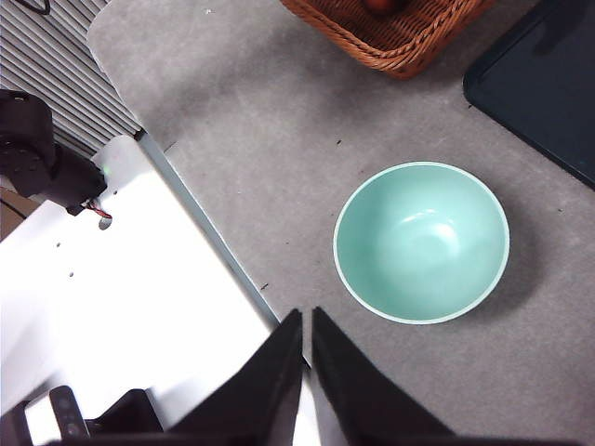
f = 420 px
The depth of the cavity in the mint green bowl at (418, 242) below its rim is 5.7 centimeters.
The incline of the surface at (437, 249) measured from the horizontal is 3°.
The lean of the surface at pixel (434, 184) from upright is 23°.
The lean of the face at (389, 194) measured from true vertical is 26°.
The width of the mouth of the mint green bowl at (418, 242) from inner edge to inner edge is 11.2 centimeters.
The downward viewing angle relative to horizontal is 59°.
